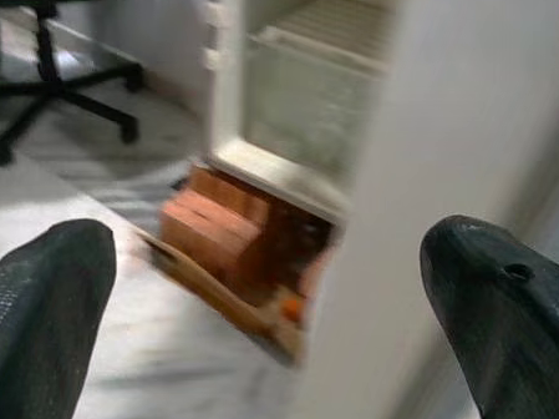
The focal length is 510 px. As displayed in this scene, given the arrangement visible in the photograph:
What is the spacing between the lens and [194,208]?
1.029m

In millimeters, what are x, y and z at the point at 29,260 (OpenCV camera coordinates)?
(-37, 7, 71)

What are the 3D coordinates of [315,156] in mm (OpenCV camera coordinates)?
(67, -101, 978)

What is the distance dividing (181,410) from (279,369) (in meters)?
0.190

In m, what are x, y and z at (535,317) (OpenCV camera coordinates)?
(0.033, 0.014, 0.068)

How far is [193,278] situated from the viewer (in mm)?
1019

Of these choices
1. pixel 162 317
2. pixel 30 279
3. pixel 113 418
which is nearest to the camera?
pixel 30 279

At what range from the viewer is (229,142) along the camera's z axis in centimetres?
101.2

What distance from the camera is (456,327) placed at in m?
0.091

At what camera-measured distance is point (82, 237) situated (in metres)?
0.086

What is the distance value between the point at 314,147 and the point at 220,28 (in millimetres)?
277

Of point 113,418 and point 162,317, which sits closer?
point 113,418

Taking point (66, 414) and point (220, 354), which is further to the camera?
point (220, 354)

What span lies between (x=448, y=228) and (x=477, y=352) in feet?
0.076

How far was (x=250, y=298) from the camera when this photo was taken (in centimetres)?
103.0

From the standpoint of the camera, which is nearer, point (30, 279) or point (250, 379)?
point (30, 279)

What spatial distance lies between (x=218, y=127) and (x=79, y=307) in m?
0.902

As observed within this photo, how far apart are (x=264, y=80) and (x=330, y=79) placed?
0.436 feet

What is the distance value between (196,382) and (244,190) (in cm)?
37.2

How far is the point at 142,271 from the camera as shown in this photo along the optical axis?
3.444 feet

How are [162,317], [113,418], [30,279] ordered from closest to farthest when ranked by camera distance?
[30,279] < [113,418] < [162,317]

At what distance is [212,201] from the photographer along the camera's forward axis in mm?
1050

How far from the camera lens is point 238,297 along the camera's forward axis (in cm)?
94.7
